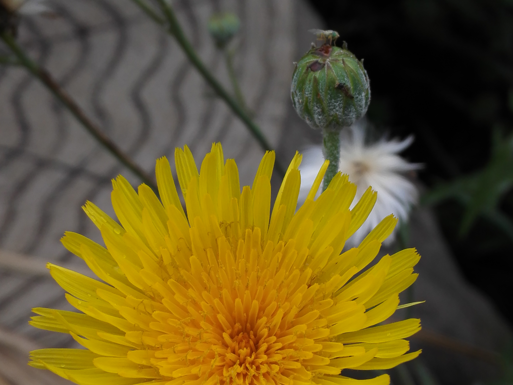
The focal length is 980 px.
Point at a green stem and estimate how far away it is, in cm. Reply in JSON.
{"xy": [178, 29], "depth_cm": 13.9}
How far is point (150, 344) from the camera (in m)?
0.11
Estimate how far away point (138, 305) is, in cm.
11.4
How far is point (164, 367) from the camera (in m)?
0.11
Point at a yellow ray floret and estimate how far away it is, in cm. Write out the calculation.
Position in the image: (231, 325)
Opposite edges: (31, 321), (418, 325)
Apparent span = sqrt((418 - 31)**2 + (325 - 321)**2) = 387 px
Real span ~ 4.5 cm
Distance = focal length * real span / apparent span = 980 * 4.5 / 387 = 11.4 cm
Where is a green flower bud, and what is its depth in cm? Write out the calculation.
Position in the image: (329, 85)
Opposite edges: (325, 31), (334, 129)
Apparent span = sqrt((334 - 325)**2 + (129 - 31)**2) = 98 px
Real span ~ 1.1 cm
Distance = focal length * real span / apparent span = 980 * 1.1 / 98 = 11.0 cm
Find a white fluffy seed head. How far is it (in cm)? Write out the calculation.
Position in the image: (369, 174)
Opposite edges: (309, 148), (415, 202)
Apparent span = sqrt((415 - 309)**2 + (202 - 148)**2) = 119 px
Real span ~ 1.8 cm
Distance = focal length * real span / apparent span = 980 * 1.8 / 119 = 14.8 cm
